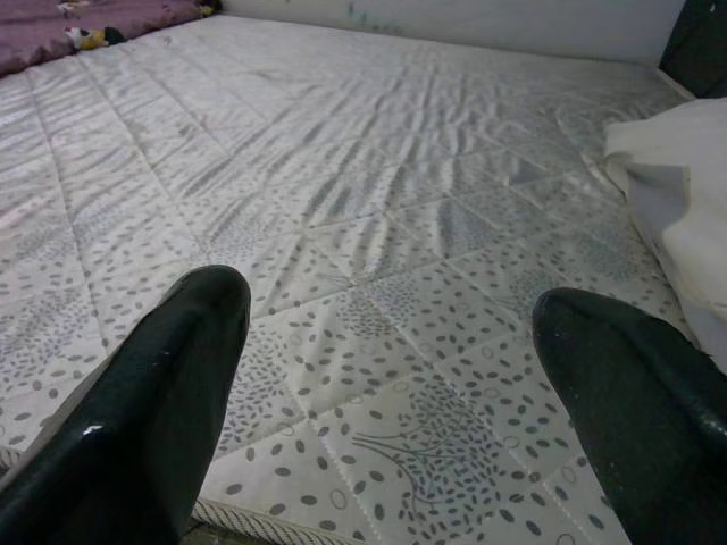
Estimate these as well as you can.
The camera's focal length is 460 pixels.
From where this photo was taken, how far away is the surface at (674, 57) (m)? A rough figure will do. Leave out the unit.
1.12
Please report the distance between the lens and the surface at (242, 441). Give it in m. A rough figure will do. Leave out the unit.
0.28
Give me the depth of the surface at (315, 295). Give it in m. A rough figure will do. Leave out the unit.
0.39
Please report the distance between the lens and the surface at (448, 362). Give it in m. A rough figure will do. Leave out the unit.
0.35
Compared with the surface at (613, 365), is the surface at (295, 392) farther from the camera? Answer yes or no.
yes
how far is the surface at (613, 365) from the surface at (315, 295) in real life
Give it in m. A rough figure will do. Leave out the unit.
0.33
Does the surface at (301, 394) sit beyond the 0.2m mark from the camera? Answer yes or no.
yes
